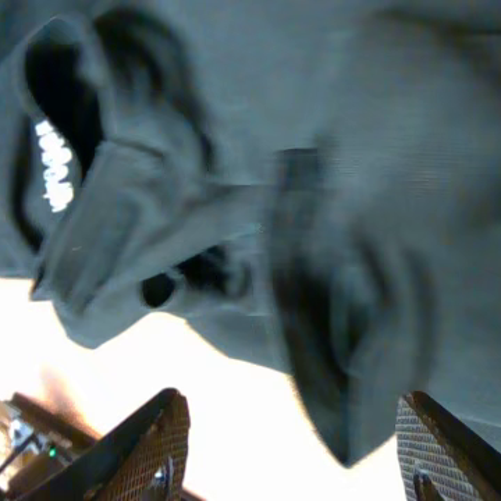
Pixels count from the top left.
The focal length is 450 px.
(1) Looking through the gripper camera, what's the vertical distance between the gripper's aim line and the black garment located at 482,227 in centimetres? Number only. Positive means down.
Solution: -2.6
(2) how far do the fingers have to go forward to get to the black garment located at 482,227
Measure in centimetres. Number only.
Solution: 4.1
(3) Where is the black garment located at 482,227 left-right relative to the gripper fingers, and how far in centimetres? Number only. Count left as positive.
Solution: -5.1
